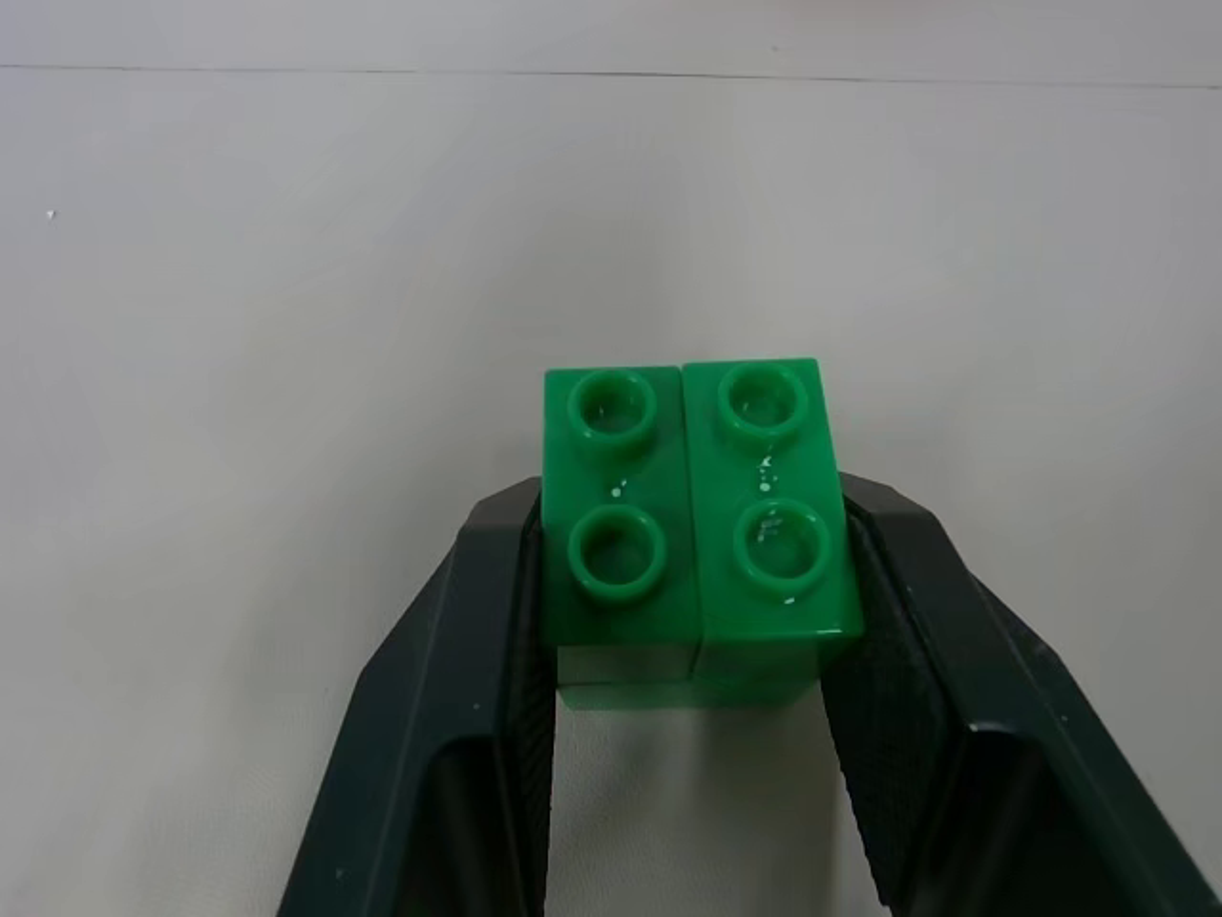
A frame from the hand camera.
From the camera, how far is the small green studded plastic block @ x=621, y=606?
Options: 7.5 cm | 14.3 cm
7.5 cm
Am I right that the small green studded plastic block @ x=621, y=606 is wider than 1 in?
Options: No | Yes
No
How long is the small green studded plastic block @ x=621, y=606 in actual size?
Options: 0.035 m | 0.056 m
0.035 m
